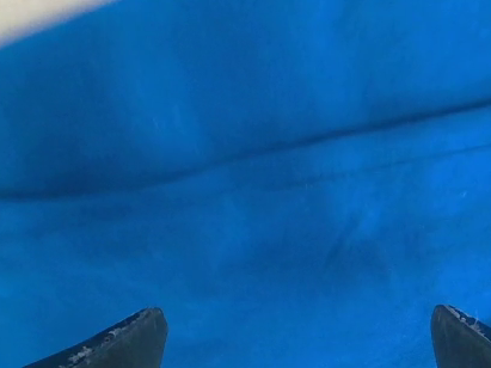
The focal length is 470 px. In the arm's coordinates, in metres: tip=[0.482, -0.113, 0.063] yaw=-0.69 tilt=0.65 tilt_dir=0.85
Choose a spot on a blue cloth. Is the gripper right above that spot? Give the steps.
Blue cloth: pixel (293, 161)
Spot straight below the gripper: (293, 273)
Error right in the picture ≈ 0.001 m
Error up in the picture ≈ 0.046 m
Picture right, in the arm's axes = (cos(yaw), sin(yaw)) = (cos(-0.69), sin(-0.69)) = (0.771, -0.637)
Picture up, in the arm's axes = (-sin(yaw), cos(yaw)) = (0.637, 0.771)
Move = error right × picture right + error up × picture up = 0.001 × (0.771, -0.637) + 0.046 × (0.637, 0.771) = (0.030, 0.035) m
New position = tip + move = (0.482, -0.113) + (0.030, 0.035) = (0.512, -0.078) m
Distance to move = √(0.030² + 0.035²) = 0.046 m
Lined up (within 0.02 m)? 0.046 ≥ 0.02, so no
